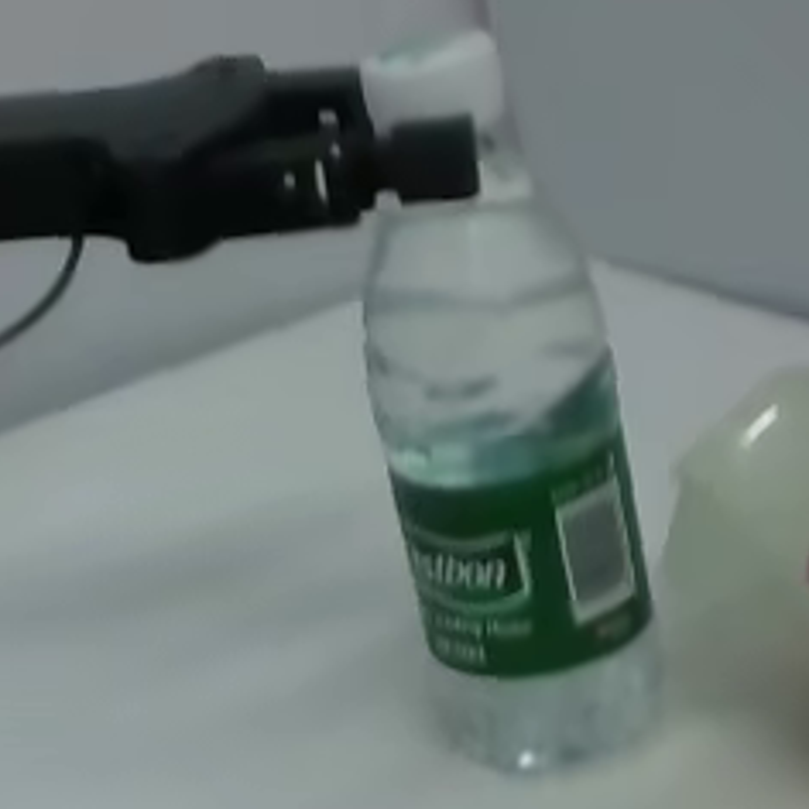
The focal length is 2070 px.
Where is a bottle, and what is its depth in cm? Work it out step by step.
Location: (495, 399)
Endpoints: (426, 49), (568, 762)
Apparent size = sqrt((568 - 426)^2 + (762 - 49)^2) = 727 px
True size ≈ 18.3 cm
Distance = focal length * true size / apparent size = 2070 * 18.3 / 727 = 52.1 cm
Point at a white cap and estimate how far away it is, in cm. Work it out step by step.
Location: (440, 80)
Endpoints: (367, 108), (500, 75)
Apparent size = sqrt((500 - 367)^2 + (108 - 75)^2) = 137 px
True size ≈ 3.1 cm
Distance = focal length * true size / apparent size = 2070 * 3.1 / 137 = 46.8 cm
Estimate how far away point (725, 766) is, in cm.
52.2
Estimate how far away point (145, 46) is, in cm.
89.4
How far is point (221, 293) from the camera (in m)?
0.952
